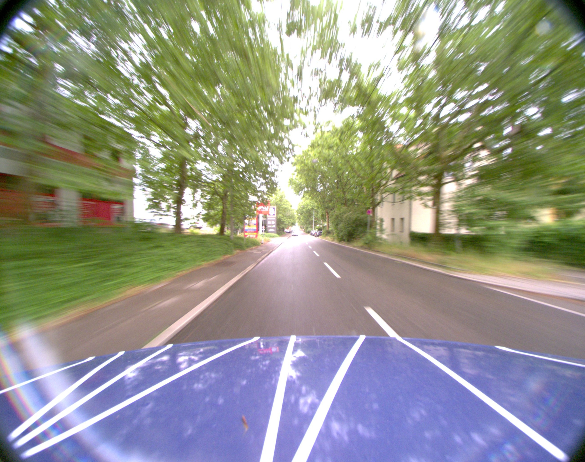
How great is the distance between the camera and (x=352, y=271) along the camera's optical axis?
331 inches

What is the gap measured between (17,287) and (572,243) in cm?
1810

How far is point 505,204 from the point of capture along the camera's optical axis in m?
6.03

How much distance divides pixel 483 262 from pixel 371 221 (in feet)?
38.8

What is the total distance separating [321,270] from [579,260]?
459 inches

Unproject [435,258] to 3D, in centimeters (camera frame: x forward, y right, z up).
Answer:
(871, 602, -105)

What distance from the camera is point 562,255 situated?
31.3 feet

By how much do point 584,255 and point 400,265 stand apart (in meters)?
7.71

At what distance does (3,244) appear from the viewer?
12.7 ft

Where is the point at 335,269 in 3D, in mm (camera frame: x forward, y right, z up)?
(8677, 1769, -1542)

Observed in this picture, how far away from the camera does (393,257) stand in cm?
1100

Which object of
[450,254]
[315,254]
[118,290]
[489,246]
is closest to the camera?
[118,290]

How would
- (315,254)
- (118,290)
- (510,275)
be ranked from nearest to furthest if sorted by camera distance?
(118,290)
(510,275)
(315,254)

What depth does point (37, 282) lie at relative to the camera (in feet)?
11.6

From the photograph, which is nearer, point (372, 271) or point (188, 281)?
point (188, 281)

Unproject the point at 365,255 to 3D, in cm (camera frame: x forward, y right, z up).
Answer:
(1327, 464, -142)

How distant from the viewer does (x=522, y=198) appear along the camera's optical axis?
6.83 metres

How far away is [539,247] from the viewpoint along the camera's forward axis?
990 cm

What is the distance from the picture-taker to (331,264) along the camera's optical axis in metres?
9.94

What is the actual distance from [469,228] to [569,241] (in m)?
6.98

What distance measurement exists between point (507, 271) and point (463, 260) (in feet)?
3.64

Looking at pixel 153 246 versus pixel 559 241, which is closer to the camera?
pixel 153 246

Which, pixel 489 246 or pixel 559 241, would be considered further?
pixel 559 241
